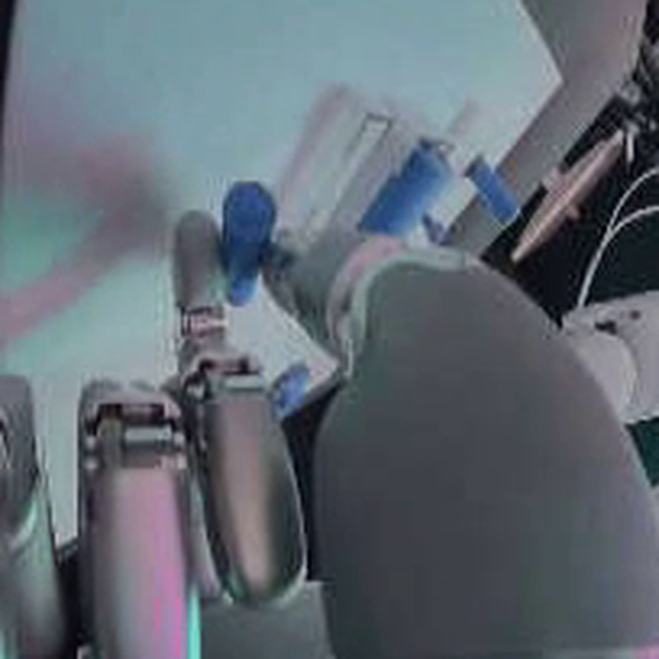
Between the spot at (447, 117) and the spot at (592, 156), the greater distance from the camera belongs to the spot at (592, 156).
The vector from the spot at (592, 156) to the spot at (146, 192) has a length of 179.9 cm.
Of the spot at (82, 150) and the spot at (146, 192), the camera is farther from the spot at (146, 192).
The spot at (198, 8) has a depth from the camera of 8.9 cm.
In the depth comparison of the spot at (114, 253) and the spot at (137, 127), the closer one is the spot at (137, 127).
